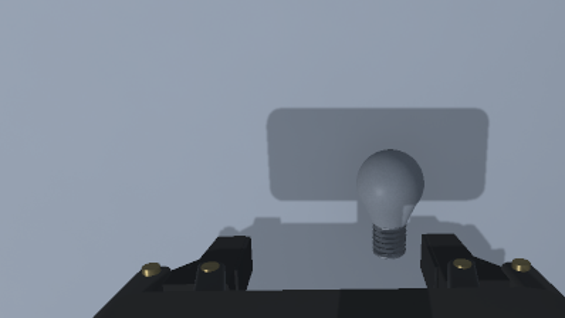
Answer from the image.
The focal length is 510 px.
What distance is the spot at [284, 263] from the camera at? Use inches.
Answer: around 8.9 inches
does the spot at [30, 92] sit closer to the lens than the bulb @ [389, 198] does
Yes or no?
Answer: no
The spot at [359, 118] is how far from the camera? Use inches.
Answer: around 8.0 inches
